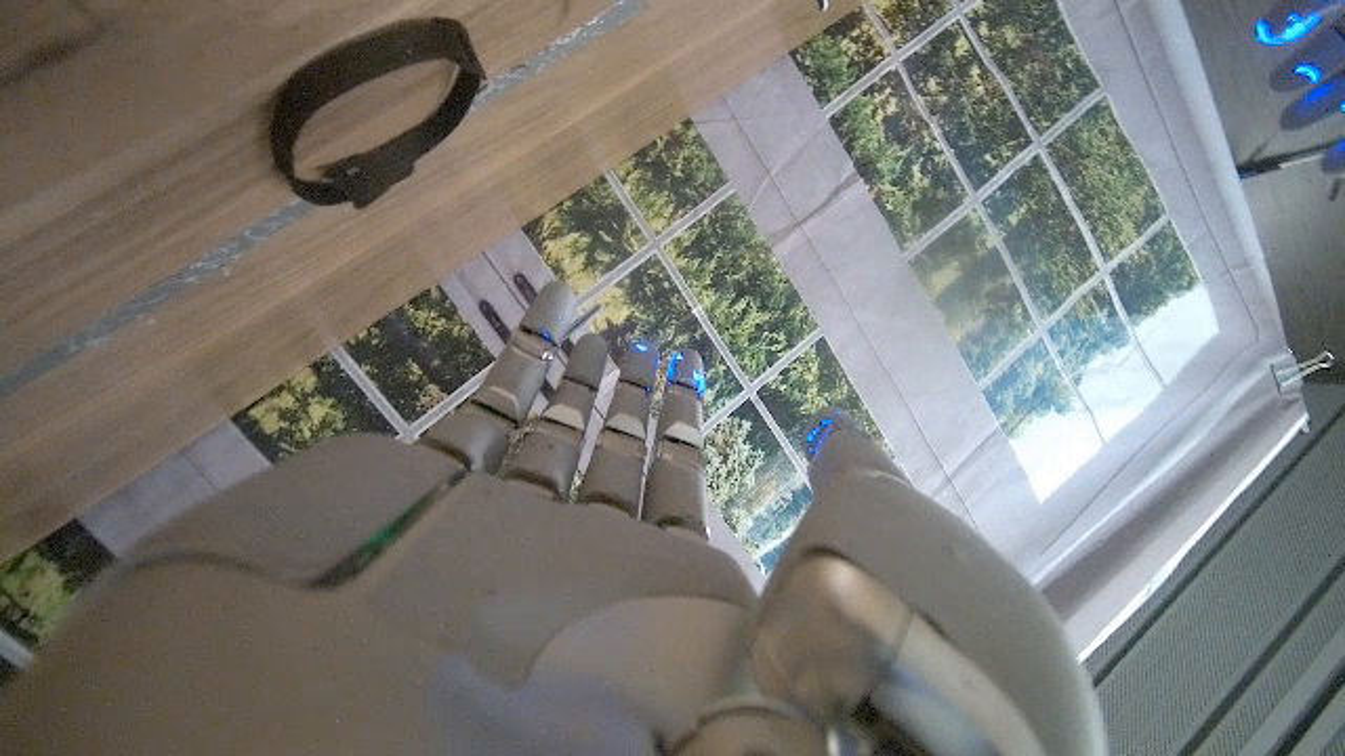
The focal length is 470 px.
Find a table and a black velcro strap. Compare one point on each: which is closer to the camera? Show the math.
Table: at (127, 211), depth: about 17.1 cm
Black velcro strap: at (379, 106), depth: about 20.4 cm
Depths: 17.1 < 20.4
Closer: table
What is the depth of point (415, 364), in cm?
48.5
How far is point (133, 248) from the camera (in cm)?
18.9
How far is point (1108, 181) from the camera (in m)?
0.654
